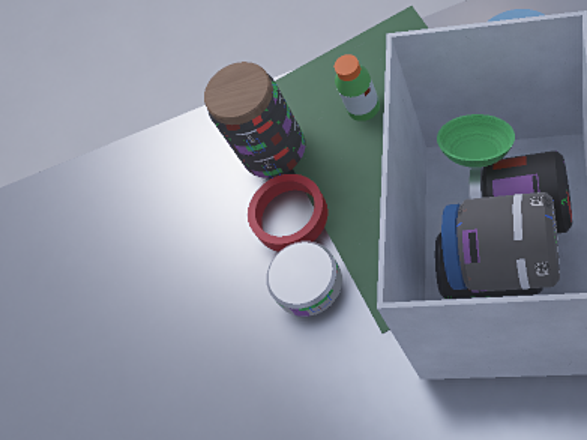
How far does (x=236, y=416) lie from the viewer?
0.968 m

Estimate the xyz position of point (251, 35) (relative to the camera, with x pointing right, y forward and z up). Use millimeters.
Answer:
(-103, 2133, 459)

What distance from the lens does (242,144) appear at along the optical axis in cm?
102.5

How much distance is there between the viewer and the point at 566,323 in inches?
28.91

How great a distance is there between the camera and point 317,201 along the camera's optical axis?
1.032 m

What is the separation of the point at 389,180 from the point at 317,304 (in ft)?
0.736

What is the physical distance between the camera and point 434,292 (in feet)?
3.136

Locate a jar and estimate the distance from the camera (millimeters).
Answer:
(500, 244), 749 millimeters

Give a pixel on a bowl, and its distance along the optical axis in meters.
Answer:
(476, 140), 0.879 meters

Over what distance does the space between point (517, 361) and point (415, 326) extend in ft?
0.468

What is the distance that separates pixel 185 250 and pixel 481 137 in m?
0.414

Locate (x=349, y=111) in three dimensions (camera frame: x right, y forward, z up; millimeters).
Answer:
(72, 1090, 139)

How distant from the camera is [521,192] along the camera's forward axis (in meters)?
0.817

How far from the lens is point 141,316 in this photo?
1066 millimetres

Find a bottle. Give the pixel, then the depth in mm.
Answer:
[356, 89], 1038 mm

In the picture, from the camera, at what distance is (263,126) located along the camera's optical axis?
1.001 meters
